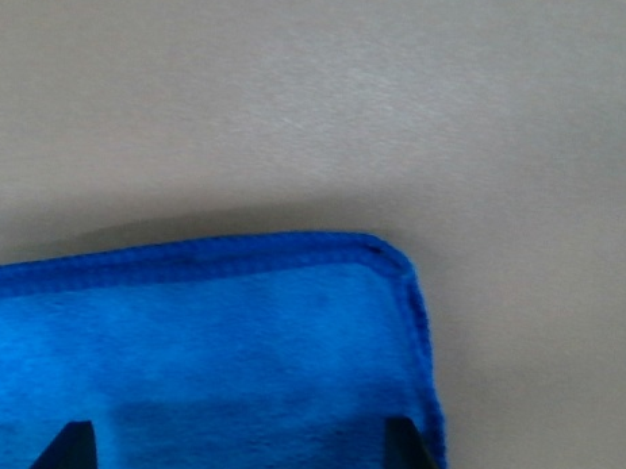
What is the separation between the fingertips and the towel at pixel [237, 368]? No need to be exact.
0.02 metres.
